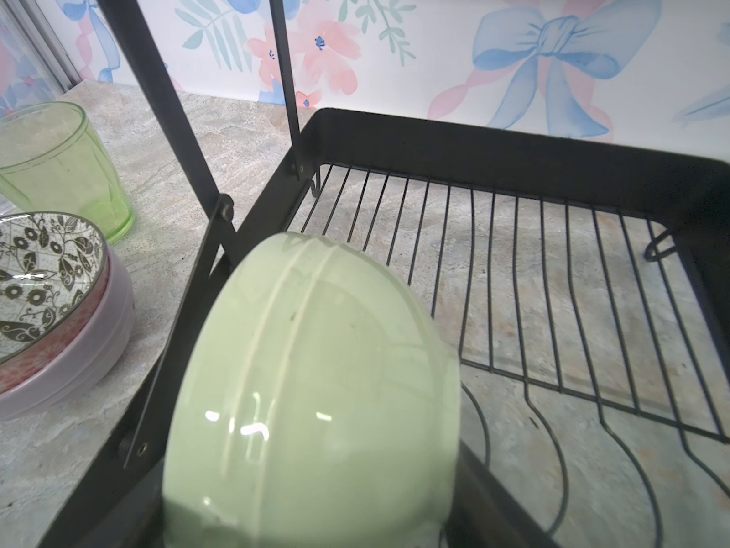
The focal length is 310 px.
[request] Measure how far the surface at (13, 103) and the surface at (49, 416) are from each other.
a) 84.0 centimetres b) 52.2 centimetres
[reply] b
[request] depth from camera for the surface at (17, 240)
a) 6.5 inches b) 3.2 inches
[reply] a
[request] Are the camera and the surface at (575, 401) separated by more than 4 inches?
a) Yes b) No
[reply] a
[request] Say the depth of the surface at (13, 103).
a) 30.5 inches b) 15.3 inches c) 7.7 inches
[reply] b
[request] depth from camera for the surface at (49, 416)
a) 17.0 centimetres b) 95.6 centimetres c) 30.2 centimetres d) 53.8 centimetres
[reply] a
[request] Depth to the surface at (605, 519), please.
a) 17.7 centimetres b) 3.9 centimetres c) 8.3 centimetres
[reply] a
